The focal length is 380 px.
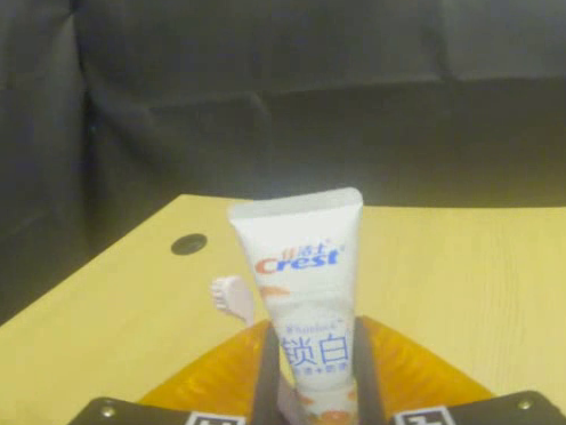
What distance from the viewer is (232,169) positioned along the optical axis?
0.720 metres

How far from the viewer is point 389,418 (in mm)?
76

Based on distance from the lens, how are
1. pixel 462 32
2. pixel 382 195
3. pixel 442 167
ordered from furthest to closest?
pixel 382 195, pixel 442 167, pixel 462 32

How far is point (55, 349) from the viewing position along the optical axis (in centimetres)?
36.4

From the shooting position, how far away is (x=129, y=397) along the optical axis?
291mm

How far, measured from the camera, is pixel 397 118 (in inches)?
19.74

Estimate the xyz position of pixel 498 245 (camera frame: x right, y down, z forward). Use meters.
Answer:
(0.256, 0.053, 0.393)

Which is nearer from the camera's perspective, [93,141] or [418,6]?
[418,6]

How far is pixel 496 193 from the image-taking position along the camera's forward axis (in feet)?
1.558

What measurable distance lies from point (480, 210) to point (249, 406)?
0.481 meters

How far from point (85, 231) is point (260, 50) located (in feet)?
2.240

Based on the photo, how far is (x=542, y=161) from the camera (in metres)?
0.412

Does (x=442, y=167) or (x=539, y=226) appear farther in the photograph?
(x=442, y=167)

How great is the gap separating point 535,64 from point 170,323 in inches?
22.25

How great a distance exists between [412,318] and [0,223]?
850 millimetres

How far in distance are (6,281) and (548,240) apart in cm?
104.3

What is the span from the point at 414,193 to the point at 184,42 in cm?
52.4

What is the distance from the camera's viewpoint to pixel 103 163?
2.876ft

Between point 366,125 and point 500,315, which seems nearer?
point 500,315

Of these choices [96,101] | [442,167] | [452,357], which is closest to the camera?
[452,357]

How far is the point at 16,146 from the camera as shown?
2.265ft

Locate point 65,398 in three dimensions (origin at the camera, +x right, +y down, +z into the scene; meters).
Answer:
(-0.226, 0.228, 0.289)

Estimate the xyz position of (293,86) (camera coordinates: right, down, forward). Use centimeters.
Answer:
(1.6, -22.7, 56.1)
